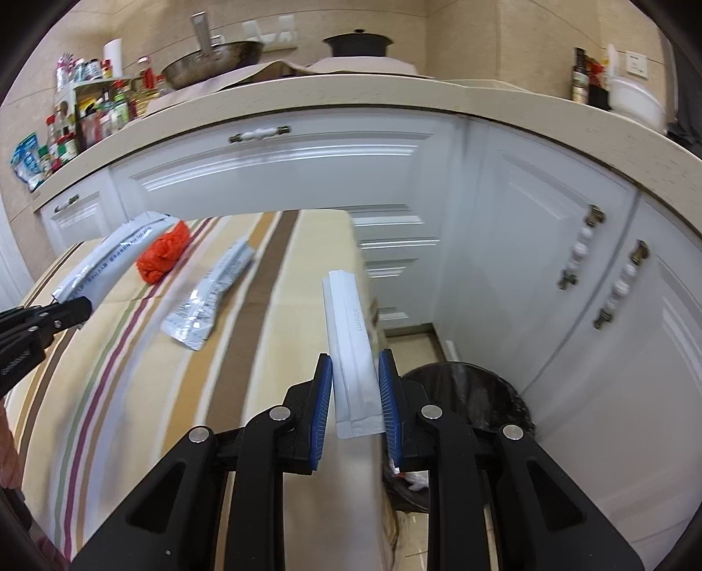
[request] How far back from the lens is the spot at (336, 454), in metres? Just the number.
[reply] 0.14
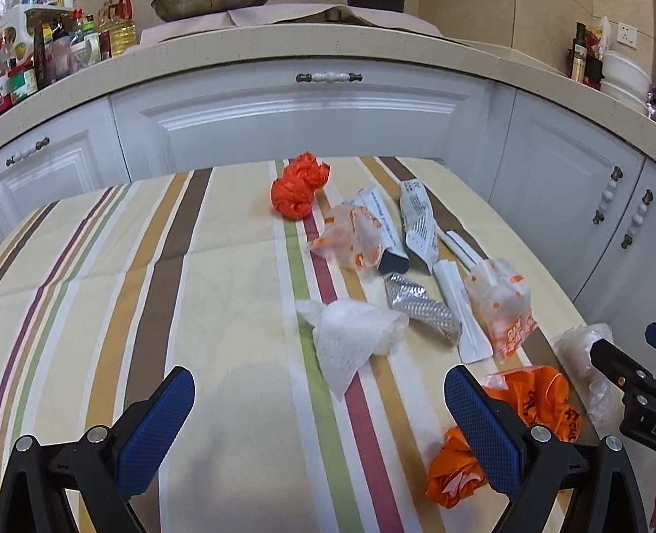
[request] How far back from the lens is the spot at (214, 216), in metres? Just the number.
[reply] 0.32
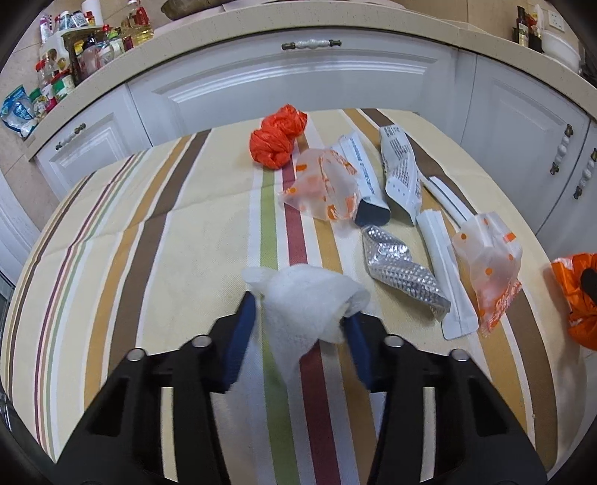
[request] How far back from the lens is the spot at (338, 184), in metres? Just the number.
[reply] 0.15
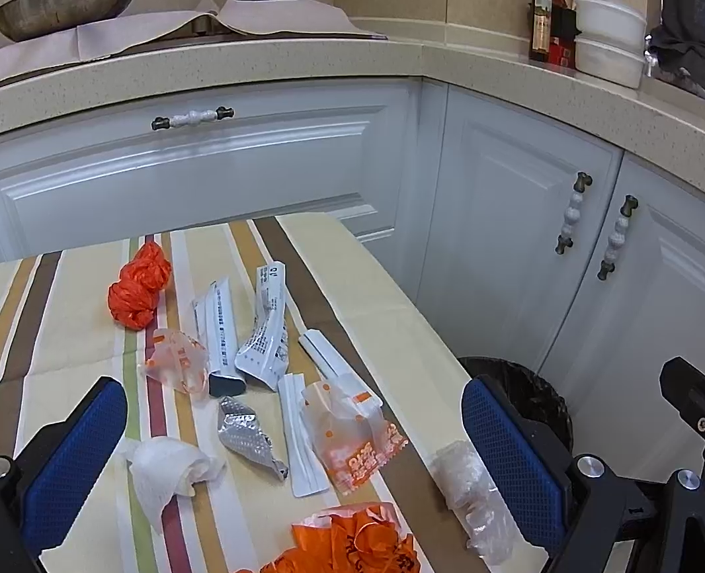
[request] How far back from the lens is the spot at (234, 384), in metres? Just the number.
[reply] 0.28
